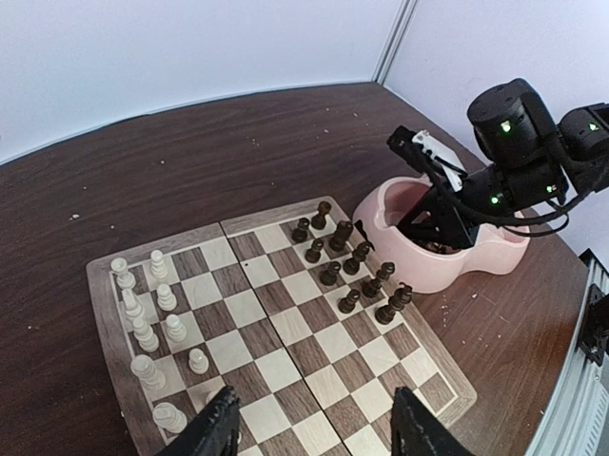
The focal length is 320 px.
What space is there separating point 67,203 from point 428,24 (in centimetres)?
84.8

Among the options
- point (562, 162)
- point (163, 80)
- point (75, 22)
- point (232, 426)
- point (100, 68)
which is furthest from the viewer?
point (163, 80)

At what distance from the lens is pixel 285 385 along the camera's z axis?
23.6 cm

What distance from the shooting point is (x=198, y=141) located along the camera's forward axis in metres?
0.438

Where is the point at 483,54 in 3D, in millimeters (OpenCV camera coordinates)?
(395, -425, 586)

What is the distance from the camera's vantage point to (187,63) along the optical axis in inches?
18.19

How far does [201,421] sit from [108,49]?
0.512 meters

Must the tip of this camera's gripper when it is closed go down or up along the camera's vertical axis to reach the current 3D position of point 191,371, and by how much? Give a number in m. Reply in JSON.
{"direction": "down", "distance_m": 0.052}

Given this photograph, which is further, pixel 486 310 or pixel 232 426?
pixel 486 310

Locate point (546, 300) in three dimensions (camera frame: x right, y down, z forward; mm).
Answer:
(375, 101, 415)

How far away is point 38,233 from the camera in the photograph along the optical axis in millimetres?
275

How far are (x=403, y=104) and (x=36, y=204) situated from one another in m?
0.766

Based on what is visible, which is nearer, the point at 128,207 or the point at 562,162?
the point at 562,162

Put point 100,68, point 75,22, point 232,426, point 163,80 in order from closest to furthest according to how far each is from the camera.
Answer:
point 232,426 < point 75,22 < point 100,68 < point 163,80

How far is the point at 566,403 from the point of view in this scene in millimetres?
300

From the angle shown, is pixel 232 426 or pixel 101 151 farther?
pixel 101 151

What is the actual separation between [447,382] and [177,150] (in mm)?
441

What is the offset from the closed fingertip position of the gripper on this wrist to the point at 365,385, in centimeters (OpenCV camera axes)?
(4.4, 7.3, 15.8)

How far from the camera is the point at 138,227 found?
32.0 centimetres

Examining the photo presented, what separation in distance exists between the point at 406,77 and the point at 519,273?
1.973 feet

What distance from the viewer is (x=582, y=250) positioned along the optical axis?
562 mm

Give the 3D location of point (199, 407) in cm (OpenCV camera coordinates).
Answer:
(-8.5, 12.7, 20.7)

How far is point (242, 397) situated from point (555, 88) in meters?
0.766

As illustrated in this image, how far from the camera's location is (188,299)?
0.854 ft

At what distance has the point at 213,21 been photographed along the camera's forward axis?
432mm

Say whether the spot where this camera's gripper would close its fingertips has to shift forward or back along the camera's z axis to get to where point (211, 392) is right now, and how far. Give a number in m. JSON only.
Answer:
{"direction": "forward", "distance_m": 0.122}

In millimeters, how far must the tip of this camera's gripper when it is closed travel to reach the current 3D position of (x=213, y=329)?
179
